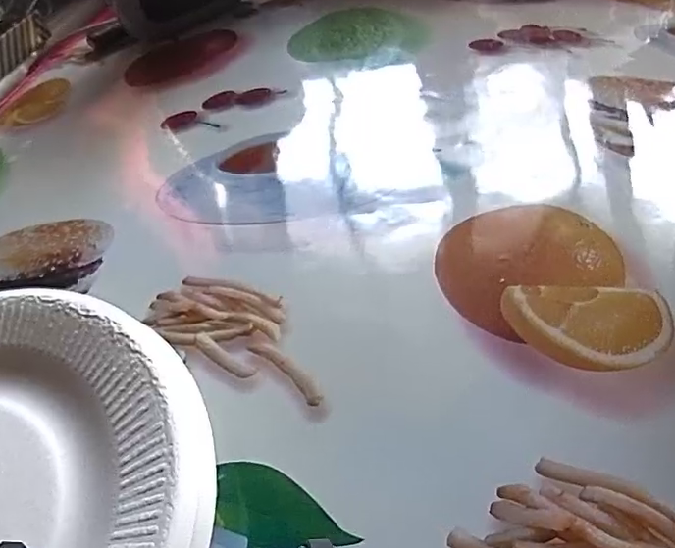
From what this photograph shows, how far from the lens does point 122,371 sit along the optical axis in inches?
6.18

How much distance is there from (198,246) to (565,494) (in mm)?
159

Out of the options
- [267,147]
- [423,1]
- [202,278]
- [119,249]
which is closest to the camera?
[202,278]

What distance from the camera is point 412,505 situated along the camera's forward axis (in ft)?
0.460

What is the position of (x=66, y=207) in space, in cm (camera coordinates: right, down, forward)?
(-13.2, -3.7, 27.9)

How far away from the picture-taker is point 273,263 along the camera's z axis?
0.704ft

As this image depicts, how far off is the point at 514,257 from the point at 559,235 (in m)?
0.021

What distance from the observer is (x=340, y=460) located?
6.01 inches

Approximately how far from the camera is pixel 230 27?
0.417m

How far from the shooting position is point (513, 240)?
20.2 cm

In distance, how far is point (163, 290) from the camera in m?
0.216

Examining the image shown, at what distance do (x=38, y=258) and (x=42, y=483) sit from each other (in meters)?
0.139

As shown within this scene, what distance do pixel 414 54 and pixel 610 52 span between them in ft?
0.371

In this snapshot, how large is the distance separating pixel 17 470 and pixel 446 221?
0.539ft

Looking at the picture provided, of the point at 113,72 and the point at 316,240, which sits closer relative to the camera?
the point at 316,240

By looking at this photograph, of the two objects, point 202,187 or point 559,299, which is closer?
point 559,299

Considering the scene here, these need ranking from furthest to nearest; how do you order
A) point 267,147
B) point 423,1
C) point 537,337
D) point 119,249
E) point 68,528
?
point 423,1 > point 267,147 > point 119,249 > point 537,337 > point 68,528

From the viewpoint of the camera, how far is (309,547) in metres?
0.107

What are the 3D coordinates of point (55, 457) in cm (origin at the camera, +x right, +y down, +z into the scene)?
(-7.8, 5.1, 15.0)

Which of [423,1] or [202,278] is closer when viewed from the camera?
[202,278]

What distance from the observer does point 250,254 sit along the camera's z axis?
0.722 ft

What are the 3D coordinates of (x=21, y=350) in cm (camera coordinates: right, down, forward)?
(-10.0, 2.2, 17.1)

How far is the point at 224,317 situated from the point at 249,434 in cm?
4.9
